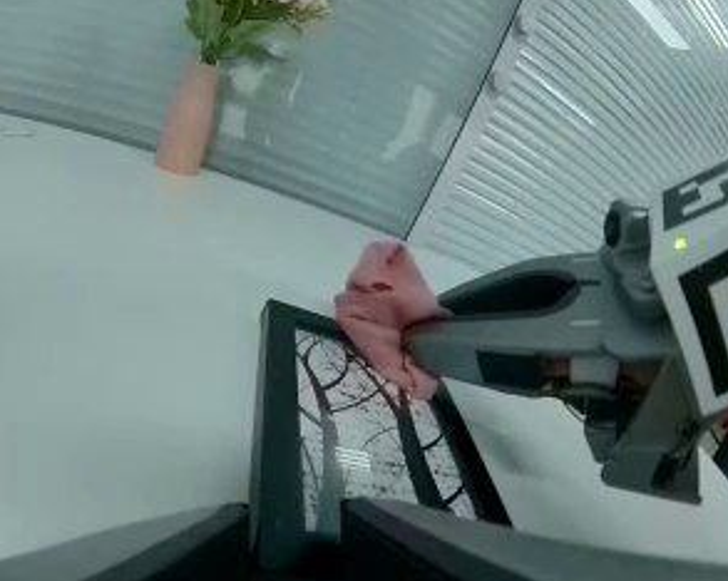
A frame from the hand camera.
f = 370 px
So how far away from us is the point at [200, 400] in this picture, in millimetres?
I'd estimate 136 millimetres.
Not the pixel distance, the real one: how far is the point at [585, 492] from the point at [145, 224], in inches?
14.0 inches
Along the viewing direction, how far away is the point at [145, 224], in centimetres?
Estimated at 24.7 centimetres.
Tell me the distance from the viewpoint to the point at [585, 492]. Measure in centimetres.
It's about 21.2 centimetres away.
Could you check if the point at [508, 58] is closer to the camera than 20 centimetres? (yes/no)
No.
